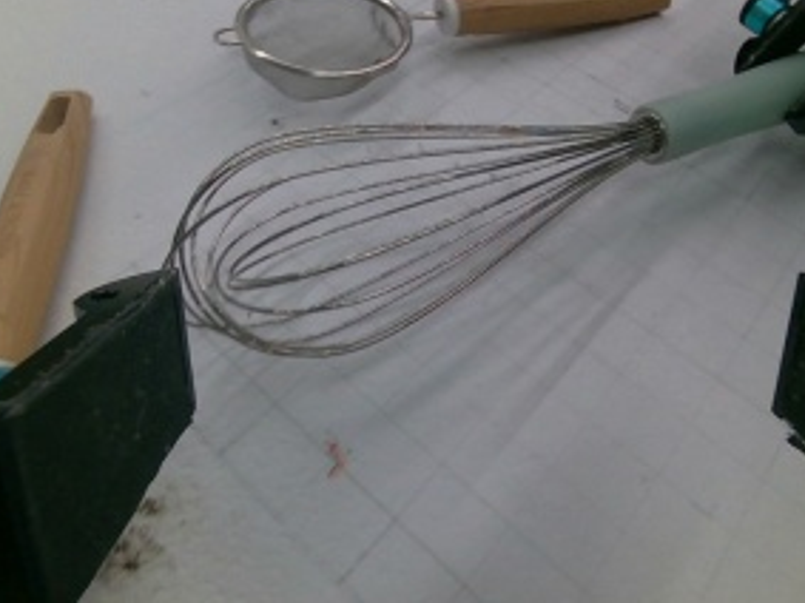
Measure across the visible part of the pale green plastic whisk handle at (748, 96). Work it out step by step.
Actual span: about 2.1 cm
Opposite edges: (741, 75), (759, 129)
Span in the image = sqrt((759 - 741)^2 + (129 - 75)^2) = 57 px
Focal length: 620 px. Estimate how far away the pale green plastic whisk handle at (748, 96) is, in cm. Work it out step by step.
Depth = focal length * actual span / span in the image = 620 * 2.1 / 57 = 22.8 cm
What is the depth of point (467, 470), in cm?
17.4
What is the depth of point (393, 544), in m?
0.162
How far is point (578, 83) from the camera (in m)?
0.274
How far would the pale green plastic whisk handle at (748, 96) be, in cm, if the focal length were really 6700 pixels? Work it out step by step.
Depth = focal length * actual span / span in the image = 6700 * 2.1 / 57 = 246.8 cm
